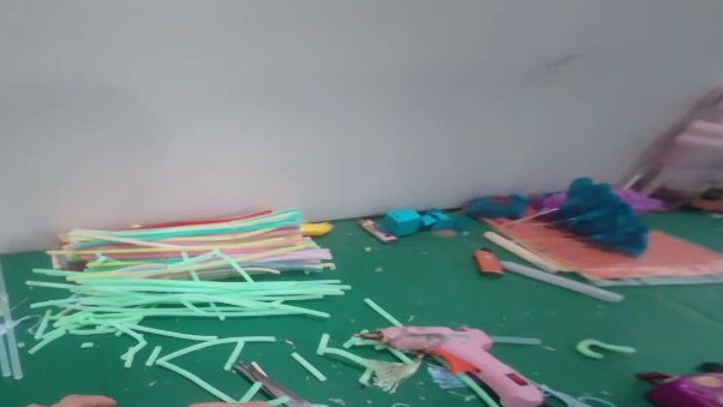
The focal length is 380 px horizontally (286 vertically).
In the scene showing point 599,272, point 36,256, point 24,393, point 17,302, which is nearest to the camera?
point 24,393

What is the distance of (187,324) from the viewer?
36.1cm

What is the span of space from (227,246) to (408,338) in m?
0.236

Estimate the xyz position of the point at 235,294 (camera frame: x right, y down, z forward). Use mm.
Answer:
(-125, 128, 418)

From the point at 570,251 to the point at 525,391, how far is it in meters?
0.381

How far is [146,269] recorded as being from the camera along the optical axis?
0.389 meters

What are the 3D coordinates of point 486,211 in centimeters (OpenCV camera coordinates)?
(18.1, 2.7, 77.9)

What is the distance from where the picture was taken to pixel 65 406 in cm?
18.0

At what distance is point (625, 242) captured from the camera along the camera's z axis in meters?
0.719

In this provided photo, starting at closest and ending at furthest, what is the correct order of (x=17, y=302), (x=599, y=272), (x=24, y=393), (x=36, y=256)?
(x=24, y=393) < (x=17, y=302) < (x=36, y=256) < (x=599, y=272)

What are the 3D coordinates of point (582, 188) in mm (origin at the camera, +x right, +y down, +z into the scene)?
(286, -10, 773)

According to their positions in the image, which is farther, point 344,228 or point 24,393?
point 344,228

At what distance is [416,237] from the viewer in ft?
2.238

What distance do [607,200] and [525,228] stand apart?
0.092 meters

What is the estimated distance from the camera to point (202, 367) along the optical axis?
0.307m

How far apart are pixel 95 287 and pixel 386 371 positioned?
31.5 centimetres

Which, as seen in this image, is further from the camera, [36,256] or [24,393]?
[36,256]

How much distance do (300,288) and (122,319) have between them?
21.5 centimetres

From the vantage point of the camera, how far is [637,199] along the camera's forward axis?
870 mm

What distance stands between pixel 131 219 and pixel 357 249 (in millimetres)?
730

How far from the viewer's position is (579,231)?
2.479ft

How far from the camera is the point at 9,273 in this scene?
1.221 ft
